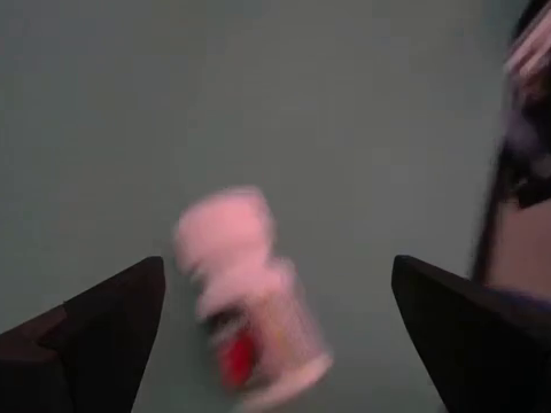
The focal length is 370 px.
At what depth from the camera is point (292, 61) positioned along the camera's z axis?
0.218 meters

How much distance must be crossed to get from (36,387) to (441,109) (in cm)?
26.8

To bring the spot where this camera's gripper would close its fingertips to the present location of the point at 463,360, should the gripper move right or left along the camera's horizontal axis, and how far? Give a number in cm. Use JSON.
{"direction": "right", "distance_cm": 3.8}

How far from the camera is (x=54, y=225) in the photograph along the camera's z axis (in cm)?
13.5

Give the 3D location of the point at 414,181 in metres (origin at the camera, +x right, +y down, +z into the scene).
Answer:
(0.080, -0.014, 0.221)

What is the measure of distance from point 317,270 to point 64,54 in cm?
15.2

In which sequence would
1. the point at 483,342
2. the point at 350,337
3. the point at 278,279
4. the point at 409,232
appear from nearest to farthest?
the point at 483,342 → the point at 278,279 → the point at 350,337 → the point at 409,232

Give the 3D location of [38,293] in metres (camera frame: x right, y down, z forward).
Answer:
(-0.084, 0.031, 0.124)

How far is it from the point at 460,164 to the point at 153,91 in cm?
19.1

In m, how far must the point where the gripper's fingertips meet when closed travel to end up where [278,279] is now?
0.022

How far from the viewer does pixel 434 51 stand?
11.05 inches

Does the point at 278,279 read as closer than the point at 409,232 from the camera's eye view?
Yes

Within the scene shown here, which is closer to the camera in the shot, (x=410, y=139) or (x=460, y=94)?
(x=410, y=139)

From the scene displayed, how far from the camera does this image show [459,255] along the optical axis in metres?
0.213

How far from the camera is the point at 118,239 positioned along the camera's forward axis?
0.468 feet

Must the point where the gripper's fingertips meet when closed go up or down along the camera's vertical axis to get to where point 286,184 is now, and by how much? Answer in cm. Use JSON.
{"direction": "up", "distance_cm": 3.1}

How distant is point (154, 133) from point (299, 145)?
0.243ft

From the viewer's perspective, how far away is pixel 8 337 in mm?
59

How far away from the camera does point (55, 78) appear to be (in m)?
0.157

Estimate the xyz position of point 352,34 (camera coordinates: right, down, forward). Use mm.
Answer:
(51, -113, 250)

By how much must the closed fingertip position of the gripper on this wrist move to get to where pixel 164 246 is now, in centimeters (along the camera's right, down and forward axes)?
(-4.7, -0.4, 3.9)

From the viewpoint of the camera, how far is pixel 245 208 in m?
0.139

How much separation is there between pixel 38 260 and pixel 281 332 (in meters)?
0.091

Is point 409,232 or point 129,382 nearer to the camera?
point 129,382

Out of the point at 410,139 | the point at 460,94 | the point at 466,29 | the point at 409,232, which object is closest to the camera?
the point at 409,232

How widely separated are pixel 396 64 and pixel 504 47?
135 millimetres

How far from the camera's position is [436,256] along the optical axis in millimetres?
206
